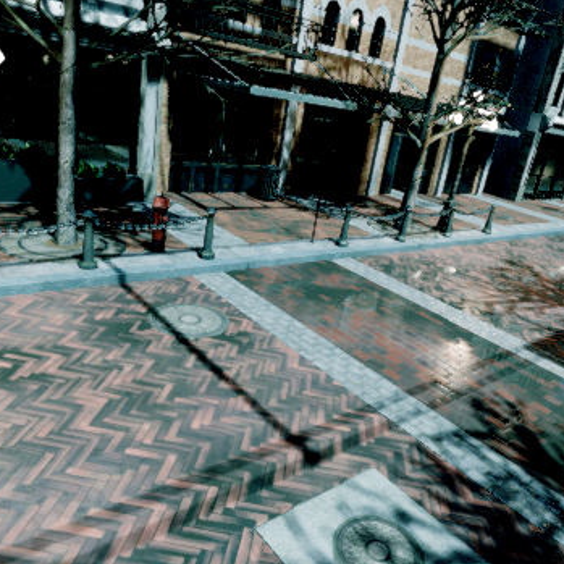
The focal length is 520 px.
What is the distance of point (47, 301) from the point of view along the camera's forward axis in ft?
22.9

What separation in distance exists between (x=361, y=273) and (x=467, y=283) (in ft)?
7.74

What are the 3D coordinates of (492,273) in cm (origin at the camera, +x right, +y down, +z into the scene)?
(478, -18, 1144)

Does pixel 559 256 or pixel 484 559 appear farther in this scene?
pixel 559 256

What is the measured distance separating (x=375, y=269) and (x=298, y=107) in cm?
643

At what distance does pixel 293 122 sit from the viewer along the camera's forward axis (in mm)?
14521

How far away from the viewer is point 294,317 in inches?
300

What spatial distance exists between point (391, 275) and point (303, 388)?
4.96 meters

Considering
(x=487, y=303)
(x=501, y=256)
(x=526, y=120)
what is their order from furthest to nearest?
(x=526, y=120) → (x=501, y=256) → (x=487, y=303)

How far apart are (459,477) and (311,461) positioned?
1426 millimetres

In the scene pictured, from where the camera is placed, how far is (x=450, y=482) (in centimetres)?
472

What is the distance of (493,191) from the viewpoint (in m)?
23.1

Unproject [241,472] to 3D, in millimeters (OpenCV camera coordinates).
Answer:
(-335, 1643, 4488)

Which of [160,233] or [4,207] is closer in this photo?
[160,233]

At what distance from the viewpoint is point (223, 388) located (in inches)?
222

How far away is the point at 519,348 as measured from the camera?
7778 millimetres

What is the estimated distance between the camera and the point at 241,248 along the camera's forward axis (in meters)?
9.93

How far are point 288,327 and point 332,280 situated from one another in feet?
7.71

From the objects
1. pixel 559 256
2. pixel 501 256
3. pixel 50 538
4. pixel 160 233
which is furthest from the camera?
pixel 559 256

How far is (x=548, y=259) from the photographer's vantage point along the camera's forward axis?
13617 mm

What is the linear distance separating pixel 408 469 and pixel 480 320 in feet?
14.9

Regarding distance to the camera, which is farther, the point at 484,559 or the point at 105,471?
the point at 105,471

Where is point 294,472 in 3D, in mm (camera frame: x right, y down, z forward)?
(126, 1684, 4570)
